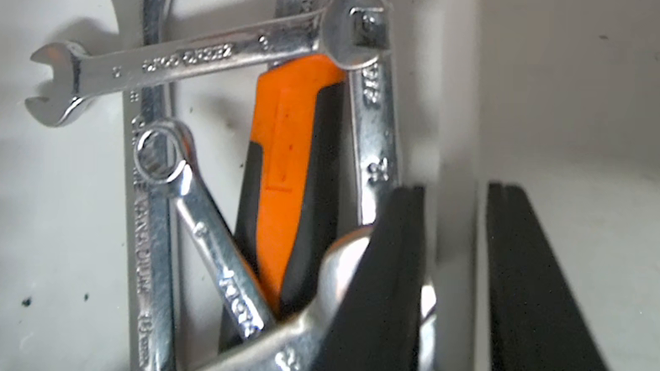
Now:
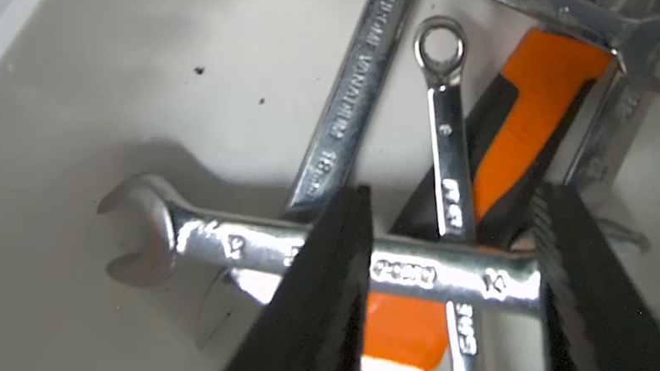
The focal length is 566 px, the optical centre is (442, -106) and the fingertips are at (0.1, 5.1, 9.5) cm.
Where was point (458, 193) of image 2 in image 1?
[240, 285]
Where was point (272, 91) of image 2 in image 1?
[92, 282]
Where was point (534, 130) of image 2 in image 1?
[292, 174]
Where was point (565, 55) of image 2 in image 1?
[293, 81]
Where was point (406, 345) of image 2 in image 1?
out of view
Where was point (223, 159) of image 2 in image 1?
out of view
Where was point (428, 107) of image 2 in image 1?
[184, 215]
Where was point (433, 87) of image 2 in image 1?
[174, 195]
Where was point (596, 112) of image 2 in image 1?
[355, 113]
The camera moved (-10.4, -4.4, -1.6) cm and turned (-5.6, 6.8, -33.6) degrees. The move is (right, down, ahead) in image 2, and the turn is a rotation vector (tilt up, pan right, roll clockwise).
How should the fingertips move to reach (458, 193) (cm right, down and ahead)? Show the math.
Match in image 1: (240, 285)
Lens distortion: small
With the camera's turn undone = (240, 285) rotated by (5.6, -6.8, 33.6) degrees = (1, 40)
Disparity in x = 1 - 458 = -457 px
Pixels from centre = 1 - 442 = -441 px
Depth = (focal length · move right - pixels from centre · move ahead) / disparity = (566 · (-10.4) - (-441) · (-1.6)) / (-457) = (-5886.4 - 705.6) / (-457) = -6592 / (-457) = 14.4 cm
Right of the camera ≈ 0.4 cm
Down from the camera ≈ 7.1 cm
From the fingertips = (right, down, depth) - fingertips = (0.4, 7.1, 14.4) - (0.1, 5.1, 9.5) = (0.3, 2.0, 4.9) cm
Between the fingers? no
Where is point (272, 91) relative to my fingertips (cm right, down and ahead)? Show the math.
Match in image 1: (92, 282)
Lens distortion: small
With the camera's turn undone = (92, 282) rotated by (5.6, -6.8, 33.6) degrees = (-145, -43)
Disparity in x = -145 - 272 = -417 px
Pixels from centre = -145 - 442 = -587 px
Depth = (focal length · move right - pixels from centre · move ahead) / disparity = (566 · (-10.4) - (-587) · (-1.6)) / (-417) = (-5886.4 - 939.2) / (-417) = -6825.6 / (-417) = 16.4 cm
Right of the camera ≈ -4.9 cm
Down from the camera ≈ 5.3 cm
From the fingertips = (right, down, depth) - fingertips = (-4.9, 5.3, 16.4) - (0.1, 5.1, 9.5) = (-5.0, 0.2, 6.9) cm
Between the fingers? no
